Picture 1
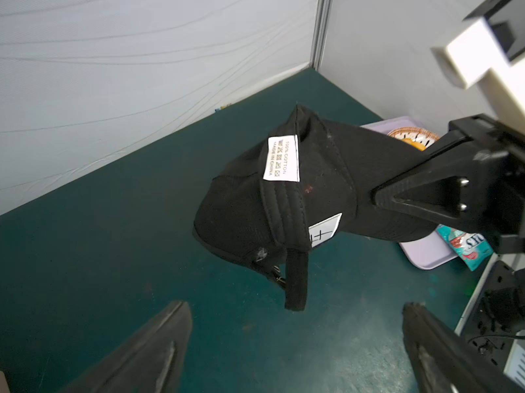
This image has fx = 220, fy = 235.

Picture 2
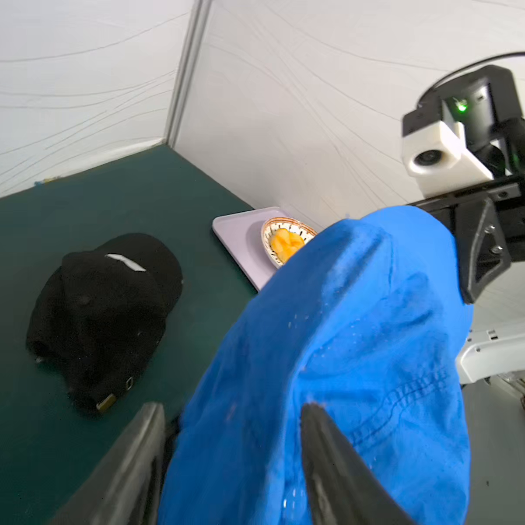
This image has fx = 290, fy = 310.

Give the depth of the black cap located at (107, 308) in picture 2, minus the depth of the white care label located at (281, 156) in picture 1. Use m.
0.229

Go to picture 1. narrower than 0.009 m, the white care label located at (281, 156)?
no

